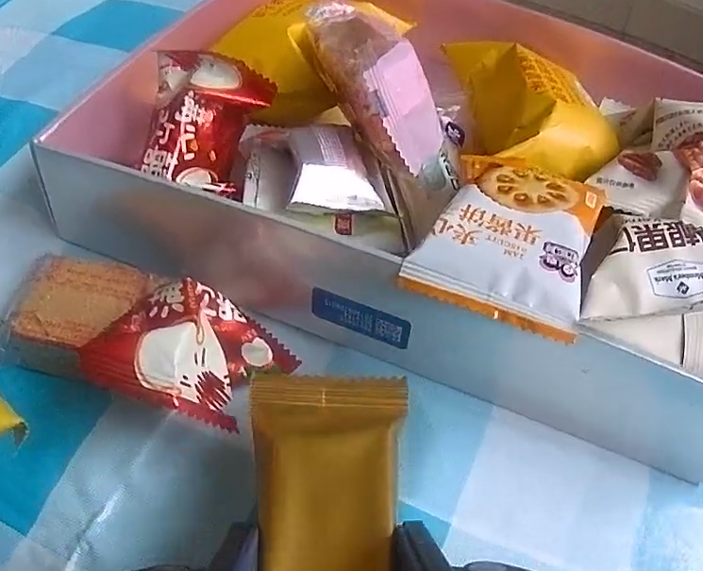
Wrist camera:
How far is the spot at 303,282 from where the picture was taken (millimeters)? Somewhere near 215 millimeters.
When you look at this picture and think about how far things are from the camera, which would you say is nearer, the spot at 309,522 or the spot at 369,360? It looks like the spot at 309,522 is nearer.
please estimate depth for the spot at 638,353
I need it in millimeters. The spot at 638,353 sits about 181 millimeters away.
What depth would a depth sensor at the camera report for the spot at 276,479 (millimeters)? 147 millimeters from the camera.
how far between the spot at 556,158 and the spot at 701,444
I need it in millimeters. roughly 110 millimeters
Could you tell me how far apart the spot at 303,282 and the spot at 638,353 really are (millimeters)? Close to 101 millimeters.
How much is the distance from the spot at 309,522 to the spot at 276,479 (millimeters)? About 13 millimeters apart.
